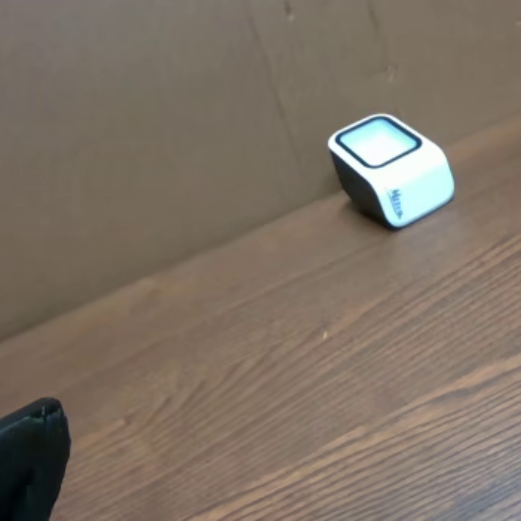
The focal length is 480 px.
<question>Lateral offset direction of the scanner at 391,171 relative to the TCP: left or right?</question>
<answer>right</answer>
<question>Going 100 centimetres along the direction the fingers point: short of the scanner at 391,171 still? (yes/no)</question>
<answer>no</answer>
